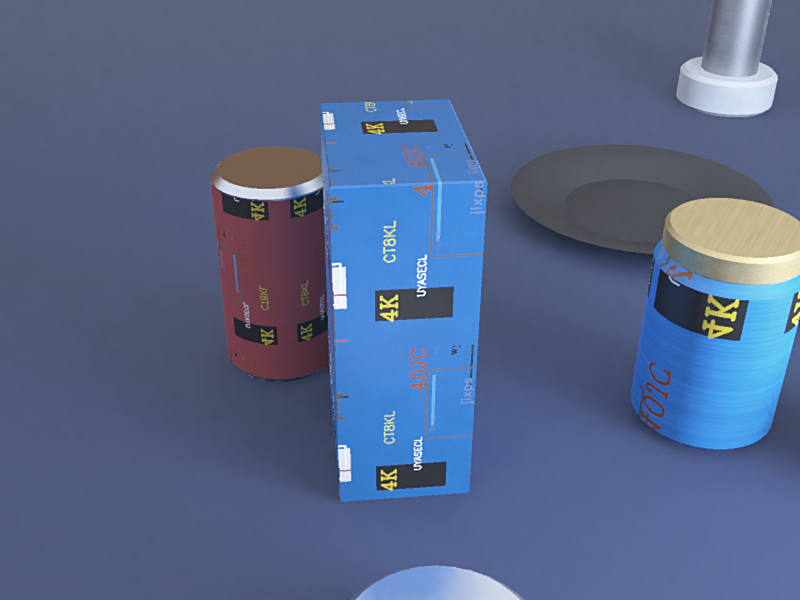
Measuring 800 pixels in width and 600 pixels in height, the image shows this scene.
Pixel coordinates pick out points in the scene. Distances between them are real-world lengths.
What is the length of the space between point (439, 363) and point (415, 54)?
0.74 metres

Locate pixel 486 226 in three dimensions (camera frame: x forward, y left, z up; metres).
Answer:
(0.729, -0.066, 0.056)

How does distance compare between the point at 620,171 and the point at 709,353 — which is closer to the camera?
the point at 709,353

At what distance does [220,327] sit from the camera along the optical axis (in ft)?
1.99

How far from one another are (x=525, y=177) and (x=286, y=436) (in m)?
0.35

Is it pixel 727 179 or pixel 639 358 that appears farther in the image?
pixel 727 179

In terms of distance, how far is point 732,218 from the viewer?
0.48 meters

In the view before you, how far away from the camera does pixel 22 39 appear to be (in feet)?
3.75

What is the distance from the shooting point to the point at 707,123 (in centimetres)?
92.0

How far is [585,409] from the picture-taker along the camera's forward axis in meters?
0.54

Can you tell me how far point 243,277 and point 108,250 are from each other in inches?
8.44

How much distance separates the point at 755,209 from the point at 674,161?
12.82 inches

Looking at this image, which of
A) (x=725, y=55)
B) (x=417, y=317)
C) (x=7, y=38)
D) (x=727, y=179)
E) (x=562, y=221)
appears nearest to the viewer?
(x=417, y=317)

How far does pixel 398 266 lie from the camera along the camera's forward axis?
40.5cm

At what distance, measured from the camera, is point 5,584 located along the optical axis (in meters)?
0.42

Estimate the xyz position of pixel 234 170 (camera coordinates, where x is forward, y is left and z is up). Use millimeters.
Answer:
(513, 89, 69)

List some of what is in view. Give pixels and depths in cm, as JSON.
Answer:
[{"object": "plate", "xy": [622, 191], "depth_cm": 77.6}, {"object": "box", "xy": [402, 295], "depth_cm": 41.3}]

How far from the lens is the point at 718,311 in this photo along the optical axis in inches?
18.04
